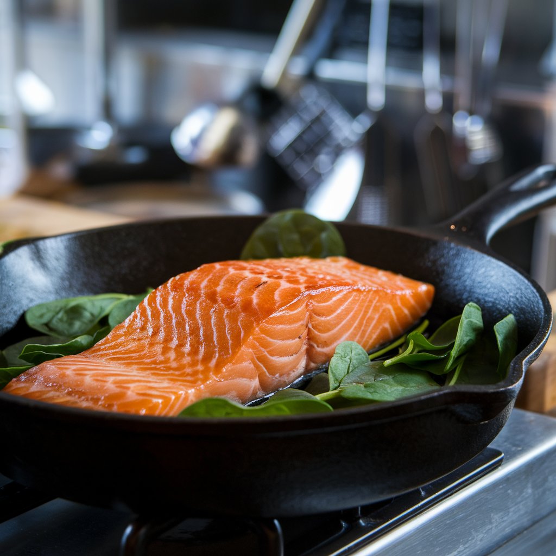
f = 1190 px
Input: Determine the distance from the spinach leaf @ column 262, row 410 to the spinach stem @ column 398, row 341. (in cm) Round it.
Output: 15 centimeters
